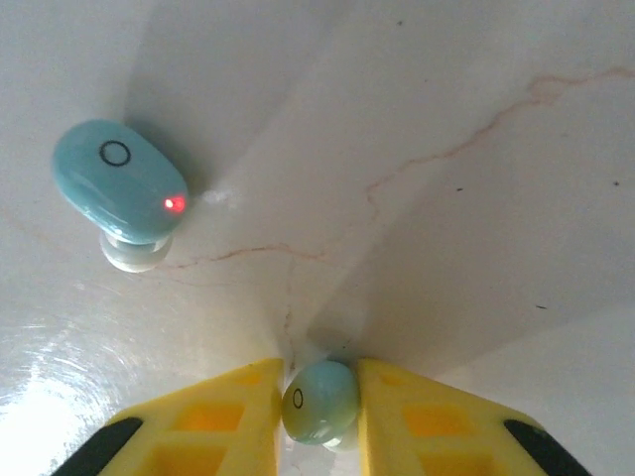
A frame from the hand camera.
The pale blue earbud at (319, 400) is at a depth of 8 cm.
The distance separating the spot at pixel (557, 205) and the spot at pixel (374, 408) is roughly 5 cm.
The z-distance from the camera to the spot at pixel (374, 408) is 7 cm.
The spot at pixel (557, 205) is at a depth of 6 cm.
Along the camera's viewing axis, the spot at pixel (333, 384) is 8 cm out.
